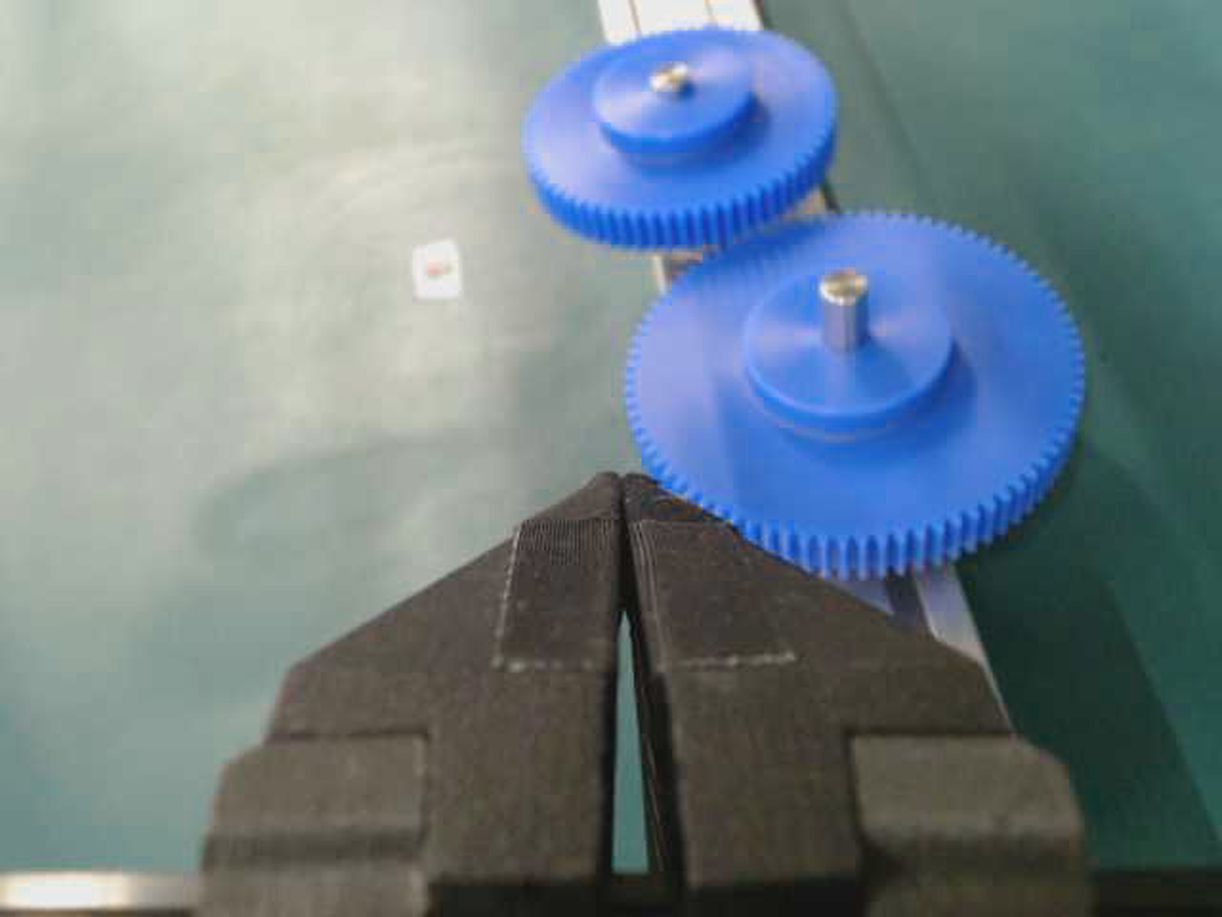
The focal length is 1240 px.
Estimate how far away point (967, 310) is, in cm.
33.9
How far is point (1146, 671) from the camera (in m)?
0.32
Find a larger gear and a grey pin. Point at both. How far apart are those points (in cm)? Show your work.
Larger gear: pixel (854, 388), depth ≈ 31.5 cm
Grey pin: pixel (841, 312), depth ≈ 31.1 cm
Difference across the image ≈ 1.9 cm
Depth difference = 31.5 − 31.1 = 0.4 cm
Distance = √(difference across the image² + depth difference²) = √(1.9² + 0.4²) = 1.9 cm
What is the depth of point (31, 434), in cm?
44.4
